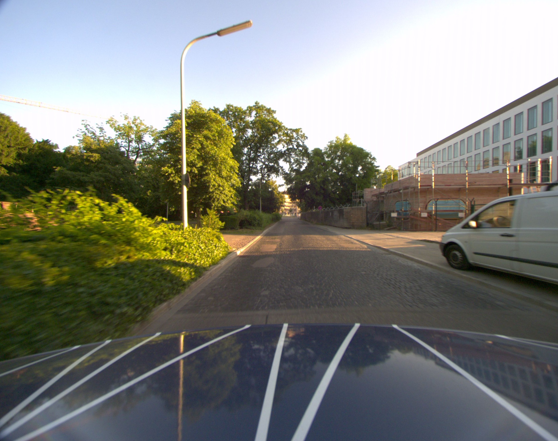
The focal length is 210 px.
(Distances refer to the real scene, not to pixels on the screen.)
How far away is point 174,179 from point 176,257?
13.1 m

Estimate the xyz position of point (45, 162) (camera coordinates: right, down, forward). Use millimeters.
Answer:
(-30223, -7566, 28605)

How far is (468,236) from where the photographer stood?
4.98m

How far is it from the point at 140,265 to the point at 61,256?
127 centimetres

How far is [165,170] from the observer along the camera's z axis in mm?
16182

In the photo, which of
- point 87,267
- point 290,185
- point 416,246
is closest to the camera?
point 87,267

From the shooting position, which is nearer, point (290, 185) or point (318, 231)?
point (318, 231)

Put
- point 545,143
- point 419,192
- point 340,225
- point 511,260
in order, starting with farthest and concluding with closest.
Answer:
point 545,143, point 340,225, point 419,192, point 511,260

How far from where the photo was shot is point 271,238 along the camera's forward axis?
50.1 feet

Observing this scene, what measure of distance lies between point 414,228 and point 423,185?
12.0 feet

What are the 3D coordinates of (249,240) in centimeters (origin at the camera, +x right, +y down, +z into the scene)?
(-192, 133, 1411)

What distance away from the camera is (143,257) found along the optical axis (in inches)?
192

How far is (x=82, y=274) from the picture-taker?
3544 mm

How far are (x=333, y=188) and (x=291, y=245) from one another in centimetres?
3299

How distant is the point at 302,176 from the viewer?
1631 inches

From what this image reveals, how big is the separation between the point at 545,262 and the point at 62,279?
25.0ft

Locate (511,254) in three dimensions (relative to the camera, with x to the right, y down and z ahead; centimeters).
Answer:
(456, 66, 399)

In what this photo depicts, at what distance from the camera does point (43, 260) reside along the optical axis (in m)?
3.38

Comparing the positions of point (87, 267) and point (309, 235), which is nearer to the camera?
point (87, 267)

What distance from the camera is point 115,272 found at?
4.15 meters

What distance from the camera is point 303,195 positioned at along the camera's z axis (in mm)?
49394

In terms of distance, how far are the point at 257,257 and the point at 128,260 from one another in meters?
5.00

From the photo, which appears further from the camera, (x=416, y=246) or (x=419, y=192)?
(x=419, y=192)
